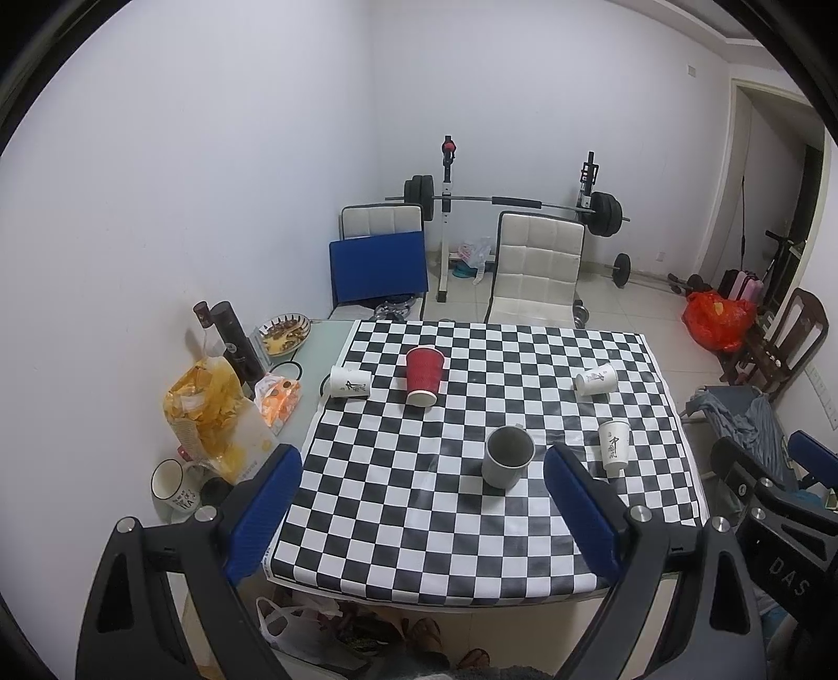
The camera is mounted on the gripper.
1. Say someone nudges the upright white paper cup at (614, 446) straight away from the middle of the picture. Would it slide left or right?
right
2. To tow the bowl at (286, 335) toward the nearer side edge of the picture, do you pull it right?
no
